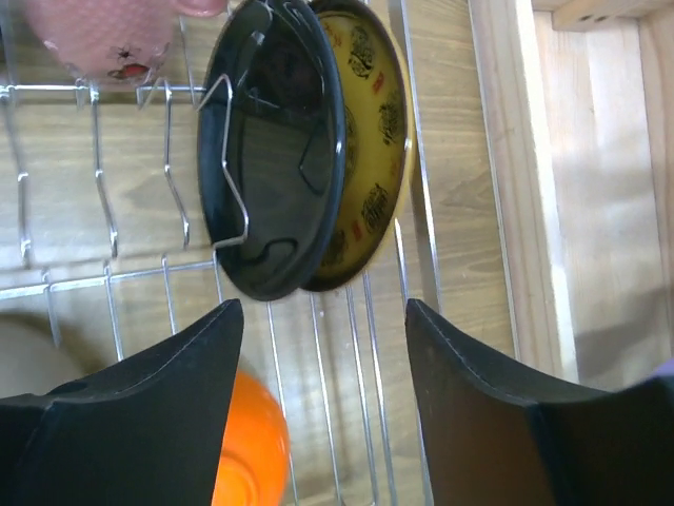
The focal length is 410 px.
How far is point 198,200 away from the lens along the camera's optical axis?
279 millimetres

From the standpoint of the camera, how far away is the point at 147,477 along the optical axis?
7.7 cm

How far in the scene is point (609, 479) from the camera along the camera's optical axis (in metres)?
0.043

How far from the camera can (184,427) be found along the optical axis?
9.5cm

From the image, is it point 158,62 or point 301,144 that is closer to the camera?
point 301,144

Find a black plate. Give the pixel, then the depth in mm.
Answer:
[276, 148], 191 mm

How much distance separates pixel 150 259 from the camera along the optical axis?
26.8cm

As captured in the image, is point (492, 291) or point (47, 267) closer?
point (47, 267)

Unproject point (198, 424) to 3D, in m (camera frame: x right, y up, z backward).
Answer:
(-0.036, -0.043, -0.104)

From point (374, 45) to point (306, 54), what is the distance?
36 millimetres

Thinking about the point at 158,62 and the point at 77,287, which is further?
the point at 77,287

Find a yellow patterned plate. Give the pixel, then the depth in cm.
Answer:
(374, 137), 19.1 cm

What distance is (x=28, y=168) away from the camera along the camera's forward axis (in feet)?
0.797

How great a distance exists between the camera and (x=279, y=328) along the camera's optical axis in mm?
300

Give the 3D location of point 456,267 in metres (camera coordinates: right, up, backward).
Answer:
(0.101, -0.010, -0.359)

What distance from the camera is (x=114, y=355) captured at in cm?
26.0

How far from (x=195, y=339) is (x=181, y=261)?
185 millimetres

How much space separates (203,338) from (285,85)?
0.400 feet

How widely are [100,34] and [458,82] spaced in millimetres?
280
